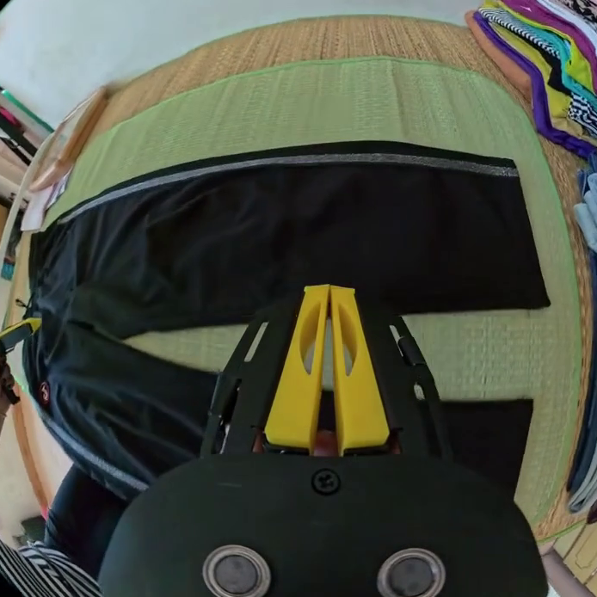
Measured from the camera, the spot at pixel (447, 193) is 0.218 m away.
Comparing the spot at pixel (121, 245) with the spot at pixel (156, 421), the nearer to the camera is the spot at pixel (156, 421).
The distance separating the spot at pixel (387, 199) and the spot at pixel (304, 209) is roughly 0.090 m.
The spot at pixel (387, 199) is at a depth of 0.233 m.
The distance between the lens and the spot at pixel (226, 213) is 0.279 m.
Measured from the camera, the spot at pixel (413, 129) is 0.241 m away.
